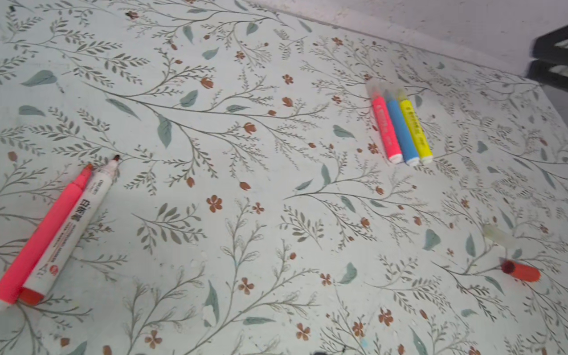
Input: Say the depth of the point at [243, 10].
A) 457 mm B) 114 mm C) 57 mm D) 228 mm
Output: A) 457 mm
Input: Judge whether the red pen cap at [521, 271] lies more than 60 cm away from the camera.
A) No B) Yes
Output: A) No
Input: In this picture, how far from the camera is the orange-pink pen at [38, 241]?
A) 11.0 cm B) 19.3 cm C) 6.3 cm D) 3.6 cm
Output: B) 19.3 cm
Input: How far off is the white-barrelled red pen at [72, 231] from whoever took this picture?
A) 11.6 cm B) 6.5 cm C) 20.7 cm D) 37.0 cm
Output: C) 20.7 cm
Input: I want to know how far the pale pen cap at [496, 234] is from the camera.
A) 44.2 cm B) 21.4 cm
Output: A) 44.2 cm
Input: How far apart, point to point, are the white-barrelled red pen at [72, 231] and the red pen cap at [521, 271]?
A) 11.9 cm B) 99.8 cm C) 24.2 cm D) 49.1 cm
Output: D) 49.1 cm
